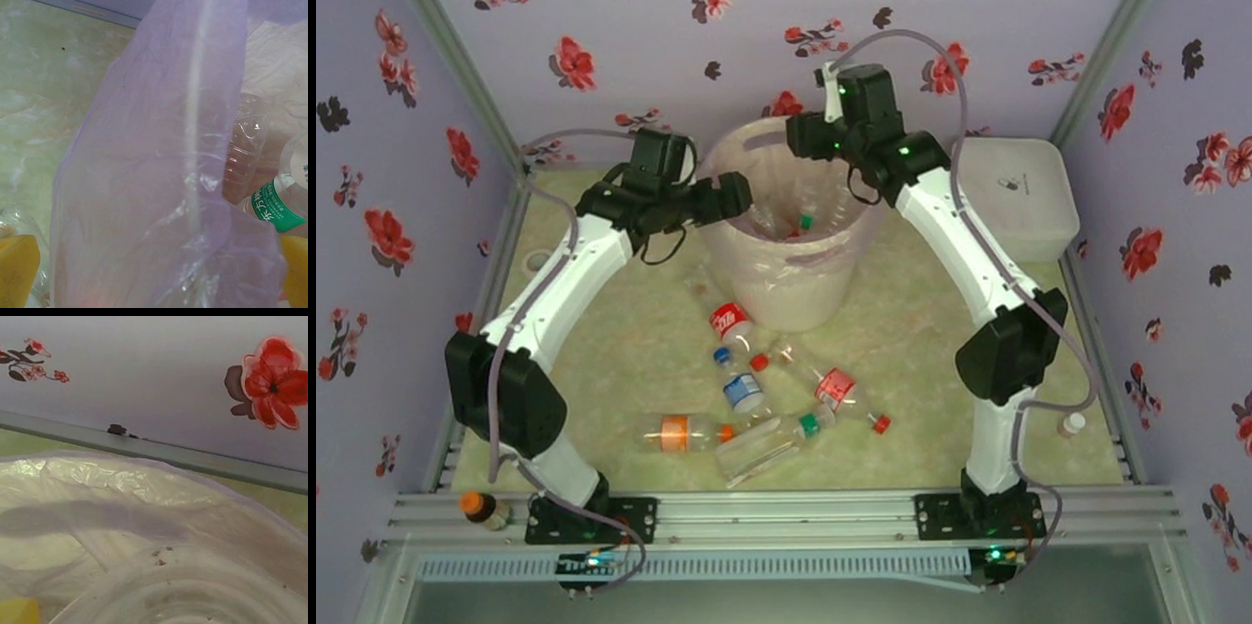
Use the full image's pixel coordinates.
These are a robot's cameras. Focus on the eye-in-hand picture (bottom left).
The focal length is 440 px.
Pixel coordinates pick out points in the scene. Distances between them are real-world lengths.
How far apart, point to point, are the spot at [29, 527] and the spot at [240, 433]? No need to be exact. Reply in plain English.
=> 338mm or so.
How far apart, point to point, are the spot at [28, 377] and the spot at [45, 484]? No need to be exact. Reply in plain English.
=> 423mm or so.
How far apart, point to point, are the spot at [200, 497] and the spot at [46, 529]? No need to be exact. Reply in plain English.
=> 75mm or so.
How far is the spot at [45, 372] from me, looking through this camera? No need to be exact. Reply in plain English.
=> 537mm, roughly.
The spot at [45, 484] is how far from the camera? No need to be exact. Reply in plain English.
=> I'd say 173mm.
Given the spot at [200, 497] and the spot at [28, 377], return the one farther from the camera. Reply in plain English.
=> The spot at [28, 377] lies farther out.
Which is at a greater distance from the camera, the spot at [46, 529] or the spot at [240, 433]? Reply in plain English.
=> The spot at [240, 433] is further.
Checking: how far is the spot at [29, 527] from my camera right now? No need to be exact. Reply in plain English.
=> Looks like 191mm.
